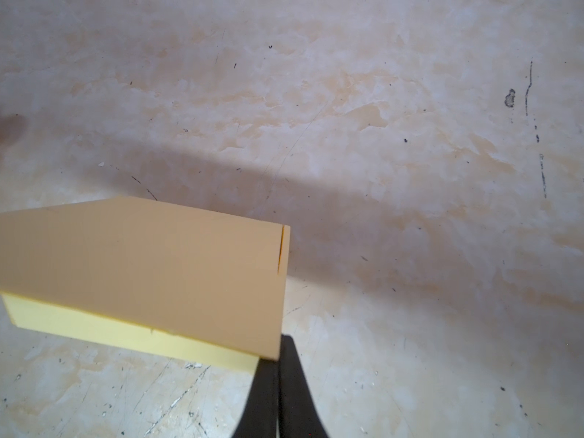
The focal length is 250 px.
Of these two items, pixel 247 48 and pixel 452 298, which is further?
pixel 247 48

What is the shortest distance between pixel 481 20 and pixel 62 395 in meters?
0.557

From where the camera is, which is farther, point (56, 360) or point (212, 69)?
point (212, 69)

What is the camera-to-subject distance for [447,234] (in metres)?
0.234

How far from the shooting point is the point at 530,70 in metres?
0.275

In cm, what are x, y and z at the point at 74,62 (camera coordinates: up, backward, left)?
(18.8, -29.2, 28.0)

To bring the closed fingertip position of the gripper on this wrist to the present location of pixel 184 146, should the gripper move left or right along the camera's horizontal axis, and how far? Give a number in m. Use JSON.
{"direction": "left", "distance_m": 0.111}

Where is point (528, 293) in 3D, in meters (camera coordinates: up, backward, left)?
(-0.058, -0.222, -0.197)

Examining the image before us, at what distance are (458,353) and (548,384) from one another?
6.5 centimetres

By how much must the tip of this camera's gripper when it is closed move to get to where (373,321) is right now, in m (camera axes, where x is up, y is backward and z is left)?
(-0.033, -0.122, -0.077)

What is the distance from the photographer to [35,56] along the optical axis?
295 mm

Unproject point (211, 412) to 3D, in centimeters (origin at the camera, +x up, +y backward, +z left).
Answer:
(-14.9, -20.1, 6.7)

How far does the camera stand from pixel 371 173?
0.820ft

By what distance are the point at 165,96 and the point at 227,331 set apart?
0.943 ft

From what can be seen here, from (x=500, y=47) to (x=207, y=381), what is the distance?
436 millimetres

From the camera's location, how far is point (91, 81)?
28.4cm

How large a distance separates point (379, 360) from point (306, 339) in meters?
0.061

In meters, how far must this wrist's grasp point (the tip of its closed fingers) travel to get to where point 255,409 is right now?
0.033

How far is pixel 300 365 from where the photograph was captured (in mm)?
78

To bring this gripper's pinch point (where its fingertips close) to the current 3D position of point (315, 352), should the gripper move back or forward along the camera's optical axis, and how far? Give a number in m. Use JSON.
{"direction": "forward", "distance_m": 0.117}

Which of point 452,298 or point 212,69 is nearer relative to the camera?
point 452,298

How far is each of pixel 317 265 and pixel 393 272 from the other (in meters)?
0.066

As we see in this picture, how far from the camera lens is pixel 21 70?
0.953 feet

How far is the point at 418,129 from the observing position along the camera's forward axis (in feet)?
0.854

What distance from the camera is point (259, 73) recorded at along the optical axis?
28.1 cm
